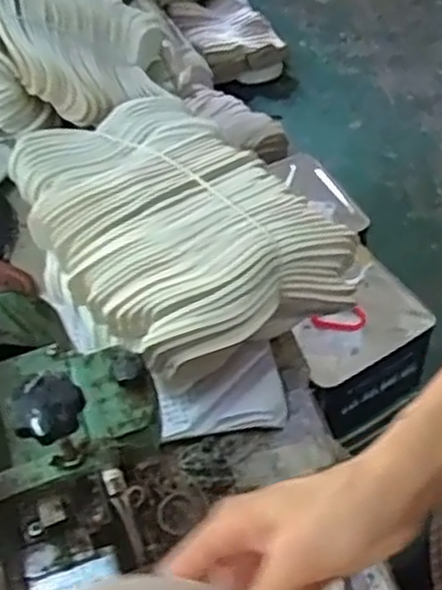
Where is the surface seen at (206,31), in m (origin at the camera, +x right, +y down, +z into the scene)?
(-0.043, -0.761, 2.248)

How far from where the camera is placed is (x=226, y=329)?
0.676 m

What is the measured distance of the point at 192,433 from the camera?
0.721 m

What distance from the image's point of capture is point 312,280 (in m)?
0.749

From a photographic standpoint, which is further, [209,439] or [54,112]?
[54,112]

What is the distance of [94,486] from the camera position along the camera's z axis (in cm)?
47.2

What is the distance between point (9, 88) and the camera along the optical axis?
0.924 meters

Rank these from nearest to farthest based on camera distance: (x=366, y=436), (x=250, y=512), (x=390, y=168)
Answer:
(x=250, y=512) < (x=366, y=436) < (x=390, y=168)

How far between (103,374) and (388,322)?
794 millimetres

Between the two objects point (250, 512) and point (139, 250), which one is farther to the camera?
point (139, 250)

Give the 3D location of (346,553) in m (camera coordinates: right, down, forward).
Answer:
(0.058, 0.120, 0.358)

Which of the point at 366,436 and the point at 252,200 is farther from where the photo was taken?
the point at 366,436

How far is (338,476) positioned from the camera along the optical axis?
0.372 meters

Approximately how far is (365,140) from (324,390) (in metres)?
1.115

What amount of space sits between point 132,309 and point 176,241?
0.258 feet

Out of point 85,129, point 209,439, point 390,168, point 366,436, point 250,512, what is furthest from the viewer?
point 390,168

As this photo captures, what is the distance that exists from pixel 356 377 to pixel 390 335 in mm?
88

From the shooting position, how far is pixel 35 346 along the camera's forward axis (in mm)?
559

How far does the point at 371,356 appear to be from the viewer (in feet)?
3.946

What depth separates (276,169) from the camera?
149.2 cm

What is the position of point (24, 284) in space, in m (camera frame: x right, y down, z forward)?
(-0.228, -0.012, 0.904)

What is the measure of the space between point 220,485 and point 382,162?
1610 millimetres

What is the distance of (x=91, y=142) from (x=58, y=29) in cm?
18.7
